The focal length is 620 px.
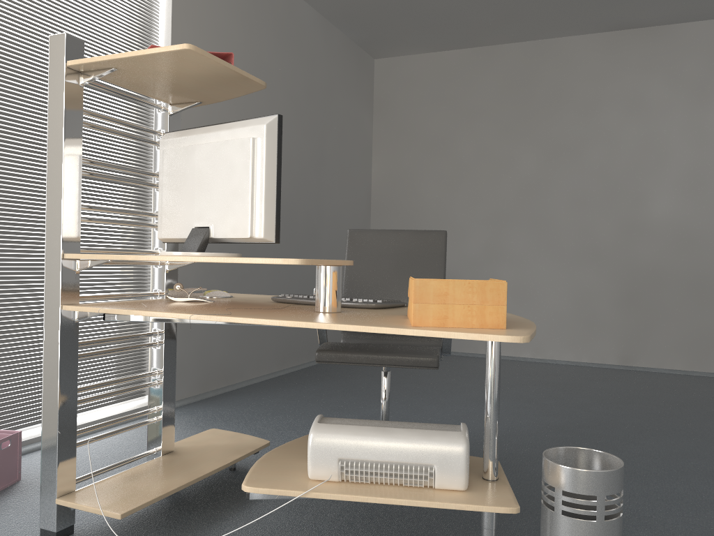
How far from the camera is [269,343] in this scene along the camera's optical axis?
15.3 ft

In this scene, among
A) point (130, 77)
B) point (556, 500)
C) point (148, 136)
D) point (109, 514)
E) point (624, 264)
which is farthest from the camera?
point (624, 264)

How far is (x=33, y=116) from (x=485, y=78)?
4.28m

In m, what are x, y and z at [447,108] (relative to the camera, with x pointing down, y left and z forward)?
(-1.57, -0.90, 6.10)

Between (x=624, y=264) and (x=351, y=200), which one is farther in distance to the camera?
(x=351, y=200)

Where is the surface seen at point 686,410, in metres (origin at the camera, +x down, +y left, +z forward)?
(0.90, -2.08, 3.91)

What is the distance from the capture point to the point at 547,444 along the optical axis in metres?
3.07

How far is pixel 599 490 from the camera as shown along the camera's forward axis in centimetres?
158

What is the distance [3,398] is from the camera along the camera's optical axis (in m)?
2.74

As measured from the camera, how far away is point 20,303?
9.21 feet

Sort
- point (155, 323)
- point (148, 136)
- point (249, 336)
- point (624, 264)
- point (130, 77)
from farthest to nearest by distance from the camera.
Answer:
point (624, 264), point (249, 336), point (148, 136), point (155, 323), point (130, 77)

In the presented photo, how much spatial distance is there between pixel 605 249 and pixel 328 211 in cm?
250

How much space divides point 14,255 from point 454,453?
2.19 m

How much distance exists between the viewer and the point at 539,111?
575 cm

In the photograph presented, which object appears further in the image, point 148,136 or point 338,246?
point 338,246

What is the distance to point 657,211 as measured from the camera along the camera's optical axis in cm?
535

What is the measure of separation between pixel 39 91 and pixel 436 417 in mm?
2658

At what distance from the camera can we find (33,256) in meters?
2.86

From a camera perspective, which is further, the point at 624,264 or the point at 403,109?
the point at 403,109

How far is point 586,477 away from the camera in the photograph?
1580 mm

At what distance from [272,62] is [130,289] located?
2119 mm

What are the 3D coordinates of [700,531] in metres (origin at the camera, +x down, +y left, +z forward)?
(0.89, -1.16, 2.10)

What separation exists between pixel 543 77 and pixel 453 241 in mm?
1730
